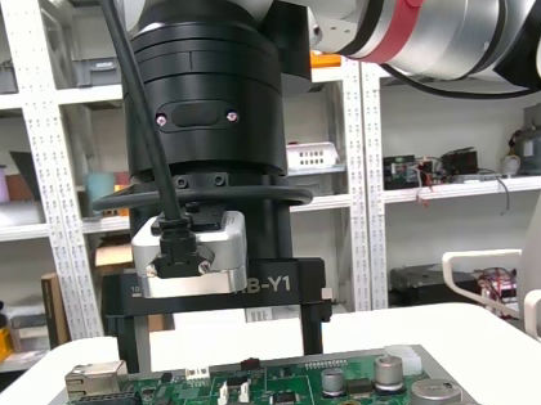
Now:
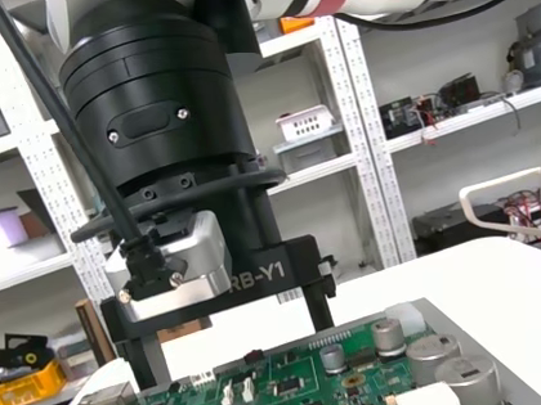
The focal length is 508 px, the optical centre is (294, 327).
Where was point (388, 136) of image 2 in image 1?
[385, 187]
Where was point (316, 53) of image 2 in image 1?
[335, 93]
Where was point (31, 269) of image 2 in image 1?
[6, 231]
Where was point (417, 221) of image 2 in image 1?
[395, 273]
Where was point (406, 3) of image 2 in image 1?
[448, 72]
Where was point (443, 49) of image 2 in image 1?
[454, 120]
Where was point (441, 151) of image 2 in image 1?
[431, 212]
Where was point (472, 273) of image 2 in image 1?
[446, 333]
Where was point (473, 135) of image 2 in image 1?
[464, 205]
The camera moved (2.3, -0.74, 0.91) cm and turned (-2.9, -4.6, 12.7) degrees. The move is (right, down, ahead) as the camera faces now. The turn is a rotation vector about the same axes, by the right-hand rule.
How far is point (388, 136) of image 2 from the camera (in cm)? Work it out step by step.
Same point in image 1: (385, 187)
Lens distortion: small
Corrected for the turn = (385, 187) rotated by (2.9, 4.6, -12.7) degrees = (392, 135)
Disparity in x = 392 - 388 = 4 px, too small to triangulate
Estimated depth ≈ 245.6 cm
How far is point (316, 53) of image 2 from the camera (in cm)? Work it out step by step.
Same point in image 1: (335, 93)
Lens distortion: small
Corrected for the turn = (335, 93) rotated by (2.9, 4.6, -12.7) degrees = (320, 52)
Disparity in x = 320 - 316 = 4 px, too small to triangulate
Estimated depth ≈ 234.5 cm
